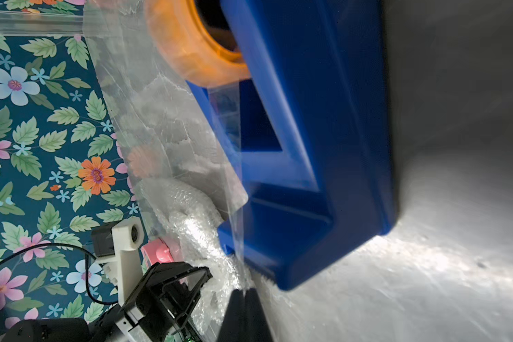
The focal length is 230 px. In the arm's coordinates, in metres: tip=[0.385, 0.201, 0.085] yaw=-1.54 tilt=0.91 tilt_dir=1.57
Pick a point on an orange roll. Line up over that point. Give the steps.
Orange roll: pixel (183, 41)
Spot straight below the gripper: (333, 229)
Error right in the image ≈ -0.020 m
Error up in the image ≈ 0.090 m
Image right, in the arm's axes = (cos(yaw), sin(yaw)) = (cos(-1.54), sin(-1.54)) = (0.031, -1.000)
Image up, in the arm's axes = (-sin(yaw), cos(yaw)) = (1.000, 0.031)
Move = error right * image right + error up * image up = -0.020 * (0.031, -1.000) + 0.090 * (1.000, 0.031) = (0.089, 0.023) m
New position = tip + move = (0.385, 0.201) + (0.089, 0.023) = (0.474, 0.224) m
Length of the move = sqrt(0.089^2 + 0.023^2) = 0.092 m
Lined up before moving (within 0.02 m)? 0.092 >= 0.02, so no
